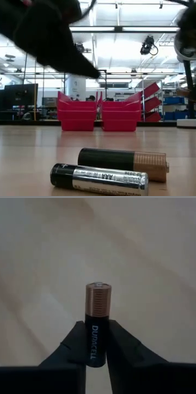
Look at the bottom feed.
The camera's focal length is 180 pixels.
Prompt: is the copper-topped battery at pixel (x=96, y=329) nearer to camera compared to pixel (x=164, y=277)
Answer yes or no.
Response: Yes

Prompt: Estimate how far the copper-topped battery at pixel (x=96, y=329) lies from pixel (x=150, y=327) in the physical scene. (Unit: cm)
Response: Around 8.5 cm

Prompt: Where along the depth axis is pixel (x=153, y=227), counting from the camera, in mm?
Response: Around 172 mm

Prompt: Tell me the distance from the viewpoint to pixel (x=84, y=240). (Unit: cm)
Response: Around 18.1 cm

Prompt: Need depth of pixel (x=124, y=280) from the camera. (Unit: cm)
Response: Around 17.0 cm

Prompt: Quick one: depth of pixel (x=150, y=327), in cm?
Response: Around 16.2 cm

